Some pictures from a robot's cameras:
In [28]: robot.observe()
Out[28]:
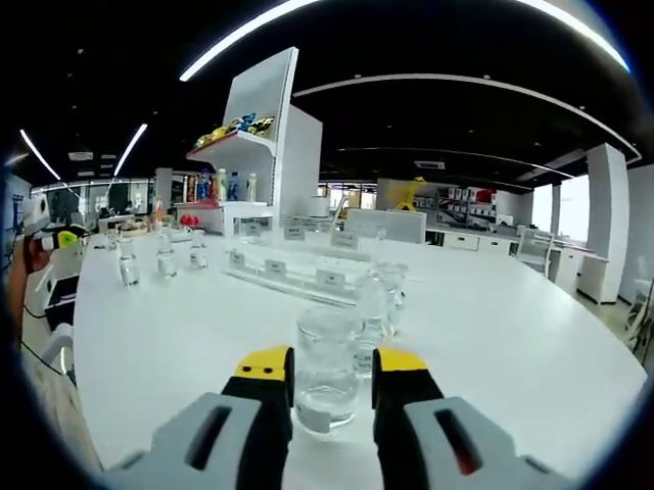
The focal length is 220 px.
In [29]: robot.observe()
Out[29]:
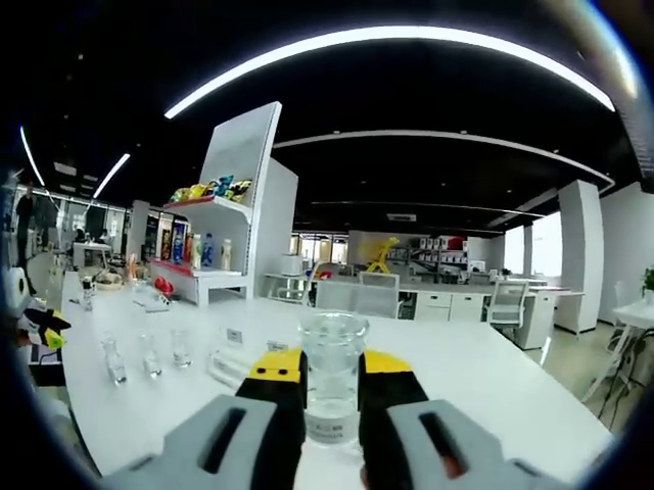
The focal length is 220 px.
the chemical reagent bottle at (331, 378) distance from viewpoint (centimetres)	9.3
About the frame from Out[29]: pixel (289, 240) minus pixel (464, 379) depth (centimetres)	342.7
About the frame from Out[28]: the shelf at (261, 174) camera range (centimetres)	120.4
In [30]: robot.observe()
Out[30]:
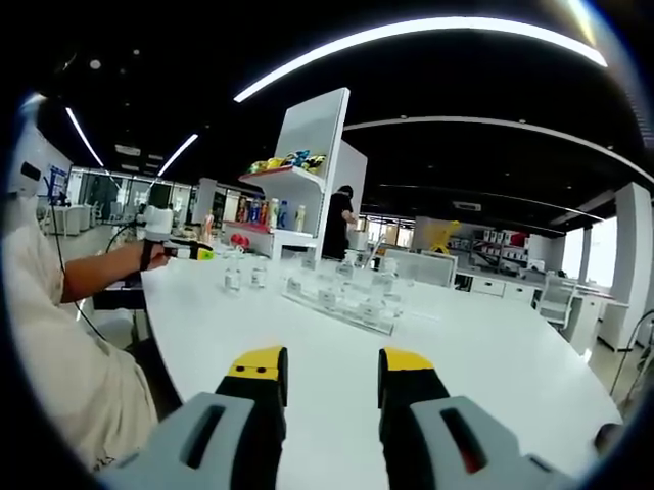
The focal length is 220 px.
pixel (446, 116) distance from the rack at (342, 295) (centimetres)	289.6
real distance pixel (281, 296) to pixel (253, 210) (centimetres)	92.0
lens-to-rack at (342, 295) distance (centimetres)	50.1
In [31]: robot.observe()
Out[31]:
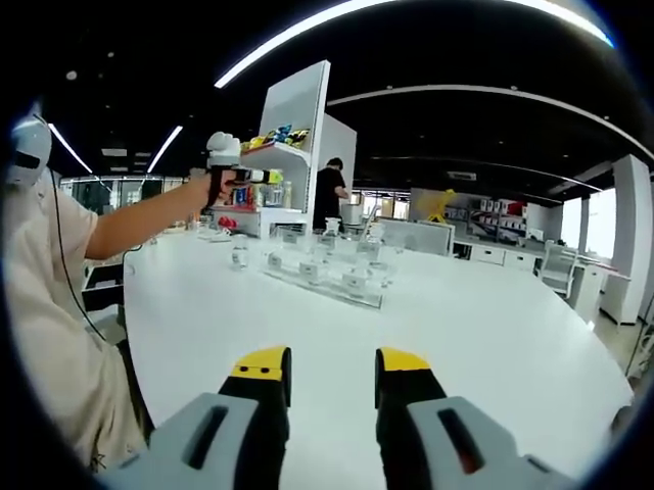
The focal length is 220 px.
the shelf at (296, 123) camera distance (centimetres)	134.0
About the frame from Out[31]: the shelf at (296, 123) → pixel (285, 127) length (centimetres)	24.8
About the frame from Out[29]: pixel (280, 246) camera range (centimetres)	354.8
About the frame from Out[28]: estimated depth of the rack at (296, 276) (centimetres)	37.4
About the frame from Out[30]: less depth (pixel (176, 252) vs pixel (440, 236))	pixel (176, 252)
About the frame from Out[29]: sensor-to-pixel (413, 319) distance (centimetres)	223.0
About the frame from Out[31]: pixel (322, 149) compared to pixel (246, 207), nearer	pixel (246, 207)
